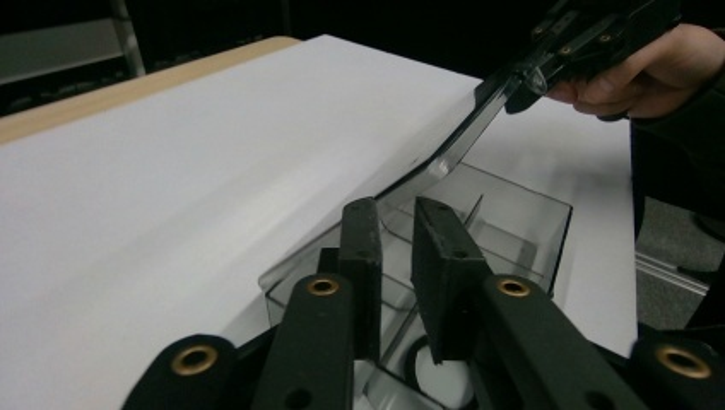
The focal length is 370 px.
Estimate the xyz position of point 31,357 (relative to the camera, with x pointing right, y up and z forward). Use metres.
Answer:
(-0.172, -0.079, 0.192)

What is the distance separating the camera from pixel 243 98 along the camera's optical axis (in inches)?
17.24

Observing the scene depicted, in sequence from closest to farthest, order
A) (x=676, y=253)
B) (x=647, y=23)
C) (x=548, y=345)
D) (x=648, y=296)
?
1. (x=548, y=345)
2. (x=647, y=23)
3. (x=648, y=296)
4. (x=676, y=253)

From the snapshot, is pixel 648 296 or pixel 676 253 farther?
pixel 676 253

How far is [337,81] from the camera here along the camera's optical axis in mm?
502

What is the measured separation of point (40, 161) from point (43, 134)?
0.160 feet

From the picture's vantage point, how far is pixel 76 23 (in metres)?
1.397

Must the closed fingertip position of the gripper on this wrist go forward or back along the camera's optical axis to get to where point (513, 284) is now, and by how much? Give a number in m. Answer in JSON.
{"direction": "back", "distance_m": 0.042}

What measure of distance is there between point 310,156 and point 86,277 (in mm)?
200

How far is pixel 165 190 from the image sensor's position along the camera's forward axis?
30.1 centimetres

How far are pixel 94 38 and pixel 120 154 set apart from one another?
5.070 feet

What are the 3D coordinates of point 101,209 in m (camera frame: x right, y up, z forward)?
(-0.196, -0.003, 0.277)

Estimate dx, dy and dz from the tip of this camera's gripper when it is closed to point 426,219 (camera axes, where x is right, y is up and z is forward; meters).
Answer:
(0.006, 0.004, -0.021)

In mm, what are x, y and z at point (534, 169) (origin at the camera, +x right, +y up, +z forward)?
(177, 37, 382)

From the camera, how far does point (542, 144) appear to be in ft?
1.399

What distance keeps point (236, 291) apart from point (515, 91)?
216mm

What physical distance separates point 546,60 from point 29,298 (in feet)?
1.142

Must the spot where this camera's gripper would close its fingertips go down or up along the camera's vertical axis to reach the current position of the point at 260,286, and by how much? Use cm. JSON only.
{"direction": "down", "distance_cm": 4.3}

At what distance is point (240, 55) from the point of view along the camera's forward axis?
1.941 ft

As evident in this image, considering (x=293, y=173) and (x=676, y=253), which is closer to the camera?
(x=293, y=173)

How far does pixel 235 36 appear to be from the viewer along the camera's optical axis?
2.277m

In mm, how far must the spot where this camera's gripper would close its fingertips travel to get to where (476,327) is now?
44

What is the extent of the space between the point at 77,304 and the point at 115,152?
0.167 meters

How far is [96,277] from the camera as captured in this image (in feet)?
0.760

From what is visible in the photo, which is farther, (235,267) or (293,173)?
(293,173)

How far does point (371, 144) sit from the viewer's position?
387mm

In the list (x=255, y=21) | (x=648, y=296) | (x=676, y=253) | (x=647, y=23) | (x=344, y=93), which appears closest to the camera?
(x=647, y=23)
